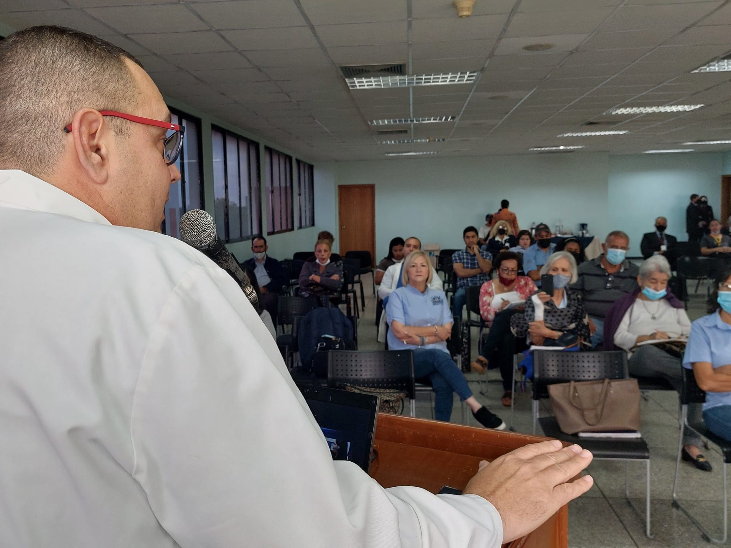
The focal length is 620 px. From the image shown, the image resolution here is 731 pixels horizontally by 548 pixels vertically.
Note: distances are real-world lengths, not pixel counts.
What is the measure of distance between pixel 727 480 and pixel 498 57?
4017mm

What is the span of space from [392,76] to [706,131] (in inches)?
369

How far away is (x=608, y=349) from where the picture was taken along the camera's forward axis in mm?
4900

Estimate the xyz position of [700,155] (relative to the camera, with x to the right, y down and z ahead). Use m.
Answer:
(9.81, -3.48, 19.11)

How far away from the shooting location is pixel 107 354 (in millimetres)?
493

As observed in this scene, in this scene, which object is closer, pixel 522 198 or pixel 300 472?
pixel 300 472

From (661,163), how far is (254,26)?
17.6m

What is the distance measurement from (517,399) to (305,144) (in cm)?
917

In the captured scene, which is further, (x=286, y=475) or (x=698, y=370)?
(x=698, y=370)

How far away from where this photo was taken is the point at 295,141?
1255 cm

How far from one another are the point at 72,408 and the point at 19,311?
0.10 m

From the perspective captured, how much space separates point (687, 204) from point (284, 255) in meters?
12.9

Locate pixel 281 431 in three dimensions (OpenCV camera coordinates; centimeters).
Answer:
(-7, 13, 52)

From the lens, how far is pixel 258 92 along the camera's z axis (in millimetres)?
7258

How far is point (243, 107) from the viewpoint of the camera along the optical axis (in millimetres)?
8221

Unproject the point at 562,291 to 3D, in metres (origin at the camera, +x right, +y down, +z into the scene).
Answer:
(1.54, 0.14, 5.02)

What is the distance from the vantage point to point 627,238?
19.0ft

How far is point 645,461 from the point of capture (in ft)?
12.5

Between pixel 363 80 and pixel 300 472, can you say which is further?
pixel 363 80

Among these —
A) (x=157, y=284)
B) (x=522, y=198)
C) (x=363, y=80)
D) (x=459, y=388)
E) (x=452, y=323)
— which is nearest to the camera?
(x=157, y=284)

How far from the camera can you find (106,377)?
49cm

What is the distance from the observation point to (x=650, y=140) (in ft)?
48.4

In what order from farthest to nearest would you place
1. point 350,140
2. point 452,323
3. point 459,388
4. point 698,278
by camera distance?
point 350,140
point 698,278
point 452,323
point 459,388
